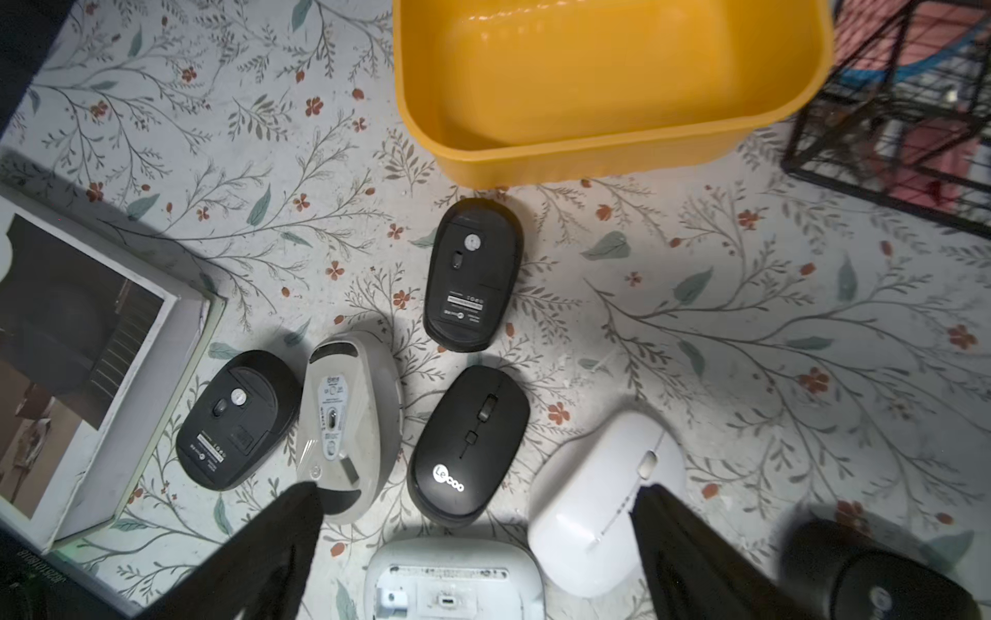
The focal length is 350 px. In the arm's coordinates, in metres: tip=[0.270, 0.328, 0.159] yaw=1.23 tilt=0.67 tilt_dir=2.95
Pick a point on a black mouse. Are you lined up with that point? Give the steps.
Black mouse: pixel (469, 445)
Spot straight below the gripper: (505, 431)
Offset right in the picture ≈ -0.023 m
Offset up in the picture ≈ -0.007 m
Picture right, in the arm's axes = (cos(yaw), sin(yaw)) = (cos(1.23), sin(1.23)) = (0.334, 0.942)
Picture up, in the arm's axes = (-sin(yaw), cos(yaw)) = (-0.942, 0.334)
Move = offset right × picture right + offset up × picture up = -0.023 × (0.334, 0.942) + (-0.007) × (-0.942, 0.334) = (-0.001, -0.024) m
Target = tip + move = (0.270, 0.328) + (-0.001, -0.024) = (0.269, 0.304) m
Distance to move = √((-0.001)² + (-0.024)²) = 0.024 m
Lined up (within 0.02 m)? 0.024 ≥ 0.02, so no
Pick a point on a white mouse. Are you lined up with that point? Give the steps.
White mouse: pixel (606, 505)
Spot straight below the gripper: (505, 431)
Offset right in the picture ≈ 0.059 m
Offset up in the picture ≈ -0.037 m
Picture right, in the arm's axes = (cos(yaw), sin(yaw)) = (cos(1.23), sin(1.23)) = (0.334, 0.942)
Picture up, in the arm's axes = (-sin(yaw), cos(yaw)) = (-0.942, 0.334)
Move = offset right × picture right + offset up × picture up = 0.059 × (0.334, 0.942) + (-0.037) × (-0.942, 0.334) = (0.055, 0.043) m
Target = tip + move = (0.270, 0.328) + (0.055, 0.043) = (0.325, 0.371) m
Distance to move = √(0.055² + 0.043²) = 0.070 m
Lined up (within 0.02 m)? 0.070 ≥ 0.02, so no
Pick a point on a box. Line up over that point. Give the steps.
Box: pixel (606, 80)
Spot straight below the gripper: (505, 431)
Offset right in the picture ≈ 0.077 m
Offset up in the picture ≈ 0.240 m
Picture right, in the arm's axes = (cos(yaw), sin(yaw)) = (cos(1.23), sin(1.23)) = (0.334, 0.942)
Picture up, in the arm's axes = (-sin(yaw), cos(yaw)) = (-0.942, 0.334)
Move = offset right × picture right + offset up × picture up = 0.077 × (0.334, 0.942) + 0.240 × (-0.942, 0.334) = (-0.200, 0.153) m
Target = tip + move = (0.270, 0.328) + (-0.200, 0.153) = (0.070, 0.481) m
Distance to move = √((-0.200)² + 0.153²) = 0.252 m
Lined up before moving (within 0.02 m)? 0.252 ≥ 0.02, so no
